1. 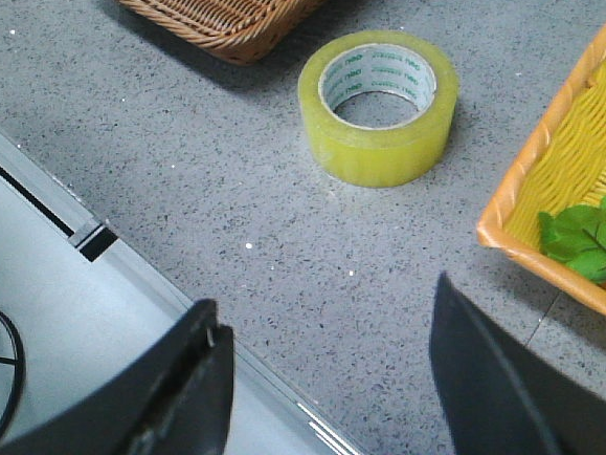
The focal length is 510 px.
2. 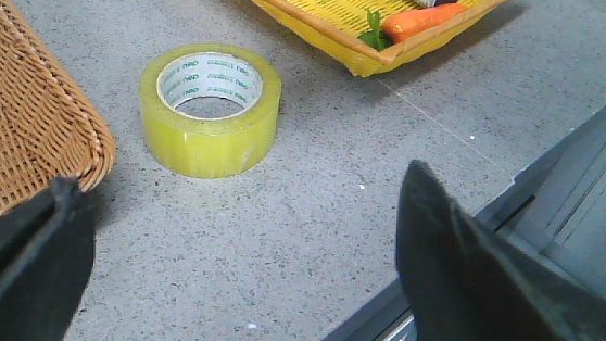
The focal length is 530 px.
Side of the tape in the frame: left.
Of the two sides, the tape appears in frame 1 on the right.
